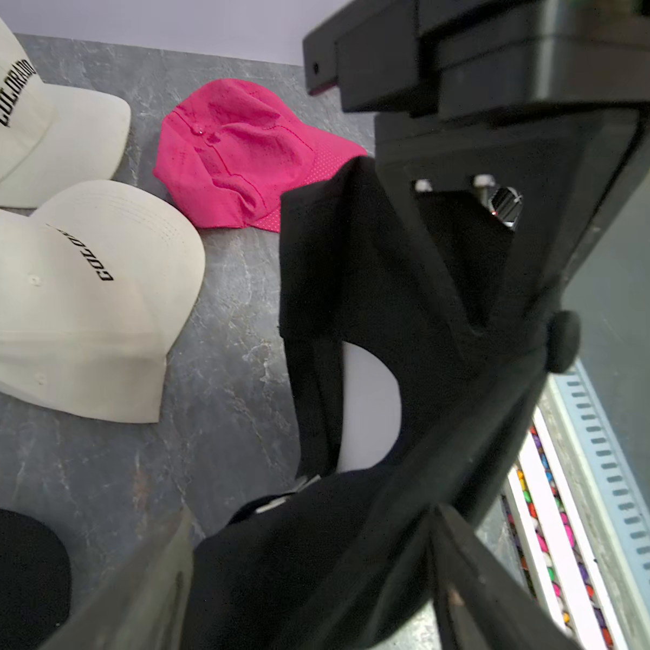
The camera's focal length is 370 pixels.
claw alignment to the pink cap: Left by 70 millimeters; up by 61 millimeters.
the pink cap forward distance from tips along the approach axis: 375 millimeters.
